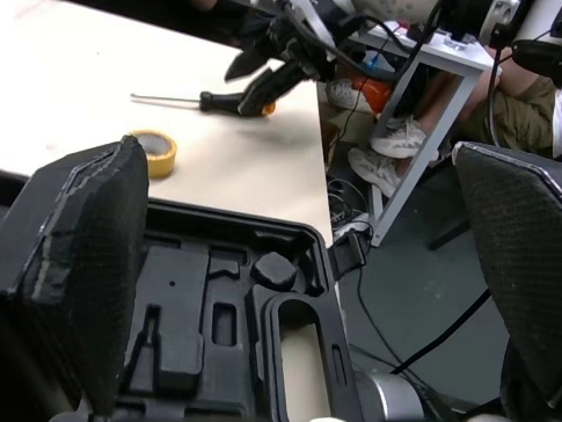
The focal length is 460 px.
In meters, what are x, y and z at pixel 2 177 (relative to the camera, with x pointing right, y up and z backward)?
(-0.169, 0.020, -0.270)

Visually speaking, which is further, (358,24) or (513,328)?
(358,24)

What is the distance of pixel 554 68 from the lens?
368 millimetres

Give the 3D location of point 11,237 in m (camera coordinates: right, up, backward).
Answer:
(-0.036, -0.003, -0.059)

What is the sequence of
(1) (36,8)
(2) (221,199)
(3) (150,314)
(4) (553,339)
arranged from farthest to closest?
(1) (36,8), (2) (221,199), (3) (150,314), (4) (553,339)

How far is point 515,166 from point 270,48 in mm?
422

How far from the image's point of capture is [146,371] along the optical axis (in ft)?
0.750

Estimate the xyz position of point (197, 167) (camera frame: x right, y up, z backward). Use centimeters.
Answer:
(-7.5, 3.9, -40.3)

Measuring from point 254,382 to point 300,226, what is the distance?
112 mm

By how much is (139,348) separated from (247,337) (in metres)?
0.064

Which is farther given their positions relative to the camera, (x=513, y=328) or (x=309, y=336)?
(x=309, y=336)

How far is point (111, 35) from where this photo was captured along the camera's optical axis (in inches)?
22.92

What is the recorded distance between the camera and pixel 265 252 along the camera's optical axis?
12.43 inches

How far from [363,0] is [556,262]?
418 millimetres

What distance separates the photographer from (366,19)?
0.446m

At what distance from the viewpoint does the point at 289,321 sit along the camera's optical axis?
0.282 m

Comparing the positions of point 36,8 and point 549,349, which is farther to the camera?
point 36,8

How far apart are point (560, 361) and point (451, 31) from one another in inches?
16.36

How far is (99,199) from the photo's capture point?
0.067 meters

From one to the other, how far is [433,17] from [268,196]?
0.222 meters

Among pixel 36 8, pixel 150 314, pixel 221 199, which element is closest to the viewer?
pixel 150 314

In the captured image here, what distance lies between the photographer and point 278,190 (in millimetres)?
414

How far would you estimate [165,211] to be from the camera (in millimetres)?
292
